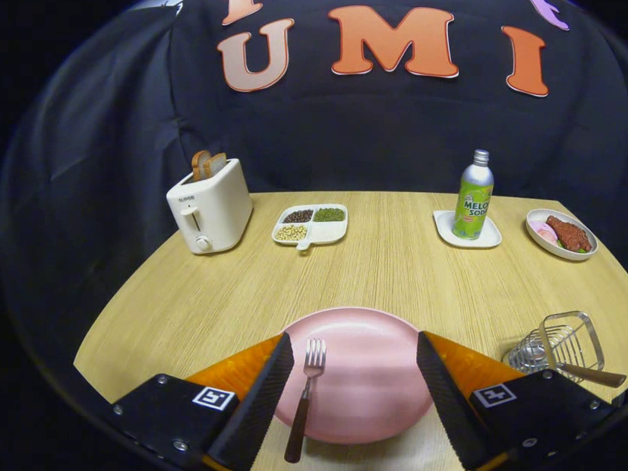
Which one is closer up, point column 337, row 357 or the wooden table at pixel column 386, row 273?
Should be point column 337, row 357.
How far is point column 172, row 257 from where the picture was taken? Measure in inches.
Roughly 20.6in from the viewpoint.
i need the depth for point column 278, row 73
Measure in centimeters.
About 61.6cm from the camera.
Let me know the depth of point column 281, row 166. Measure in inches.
I'd say 32.7in.
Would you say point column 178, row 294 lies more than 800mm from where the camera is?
no
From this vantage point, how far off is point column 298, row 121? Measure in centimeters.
Its depth is about 70.7cm.
